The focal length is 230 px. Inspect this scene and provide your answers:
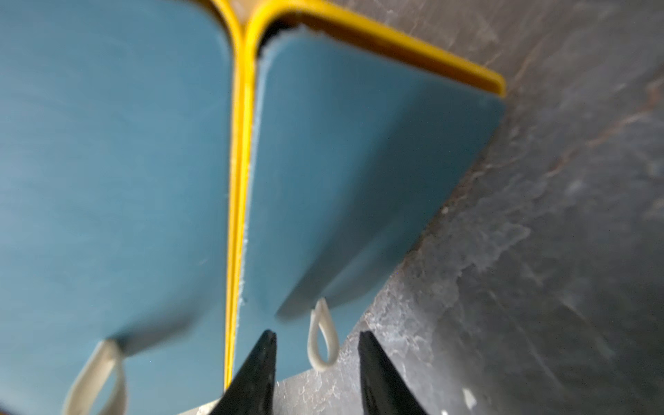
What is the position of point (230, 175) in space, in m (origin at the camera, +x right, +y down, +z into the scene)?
(-0.019, -0.006, 0.050)

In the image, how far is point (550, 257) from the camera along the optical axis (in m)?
0.06

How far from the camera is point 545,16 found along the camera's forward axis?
62mm

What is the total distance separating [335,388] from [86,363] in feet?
0.51

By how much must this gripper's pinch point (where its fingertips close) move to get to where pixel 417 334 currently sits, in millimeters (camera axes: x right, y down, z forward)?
(43, 2, 8)

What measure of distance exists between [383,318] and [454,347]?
0.132 feet

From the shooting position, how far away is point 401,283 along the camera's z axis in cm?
11.1

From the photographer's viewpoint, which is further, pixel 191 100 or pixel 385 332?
pixel 385 332

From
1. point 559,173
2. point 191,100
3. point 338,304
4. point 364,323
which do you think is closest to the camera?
point 191,100

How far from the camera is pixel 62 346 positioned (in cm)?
6.5

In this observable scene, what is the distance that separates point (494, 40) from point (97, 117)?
10.3 centimetres

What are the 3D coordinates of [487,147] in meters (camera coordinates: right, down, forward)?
(0.054, -0.018, 0.075)

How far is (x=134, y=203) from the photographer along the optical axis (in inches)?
1.86

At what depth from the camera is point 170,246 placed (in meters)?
0.06

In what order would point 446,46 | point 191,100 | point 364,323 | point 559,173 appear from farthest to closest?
point 364,323 > point 446,46 > point 559,173 > point 191,100

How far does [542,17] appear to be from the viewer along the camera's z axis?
0.06 metres

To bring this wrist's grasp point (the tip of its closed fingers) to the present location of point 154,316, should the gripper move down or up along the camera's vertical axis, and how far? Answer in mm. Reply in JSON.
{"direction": "up", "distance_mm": 20}

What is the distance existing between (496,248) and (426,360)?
5.7 cm

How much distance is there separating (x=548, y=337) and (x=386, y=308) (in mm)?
66

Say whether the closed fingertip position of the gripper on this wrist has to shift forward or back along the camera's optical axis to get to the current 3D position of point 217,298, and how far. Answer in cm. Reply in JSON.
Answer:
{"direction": "back", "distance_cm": 1.9}

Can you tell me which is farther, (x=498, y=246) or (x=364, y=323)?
(x=364, y=323)

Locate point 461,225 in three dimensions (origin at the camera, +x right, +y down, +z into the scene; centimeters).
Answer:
(5.1, 0.6, 8.4)

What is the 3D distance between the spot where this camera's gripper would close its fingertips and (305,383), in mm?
177

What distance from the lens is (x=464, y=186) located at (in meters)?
0.08

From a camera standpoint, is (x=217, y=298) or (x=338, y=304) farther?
(x=338, y=304)

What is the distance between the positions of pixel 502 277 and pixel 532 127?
0.137 feet

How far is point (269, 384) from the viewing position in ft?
0.24
